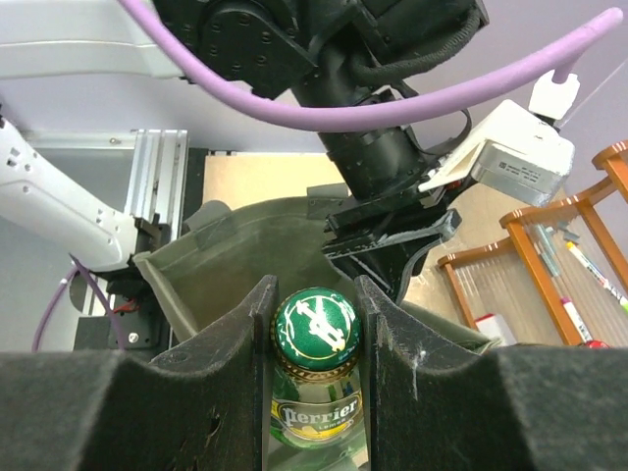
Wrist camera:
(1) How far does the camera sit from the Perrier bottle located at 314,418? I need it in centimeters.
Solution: 11.6 centimeters
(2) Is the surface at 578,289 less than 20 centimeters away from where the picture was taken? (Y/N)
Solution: N
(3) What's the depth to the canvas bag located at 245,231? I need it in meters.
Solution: 0.373 meters
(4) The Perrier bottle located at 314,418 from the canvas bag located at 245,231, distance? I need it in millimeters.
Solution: 274 millimeters
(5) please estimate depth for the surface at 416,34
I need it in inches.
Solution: 7.8 inches
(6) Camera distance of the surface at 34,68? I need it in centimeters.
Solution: 22.0 centimeters
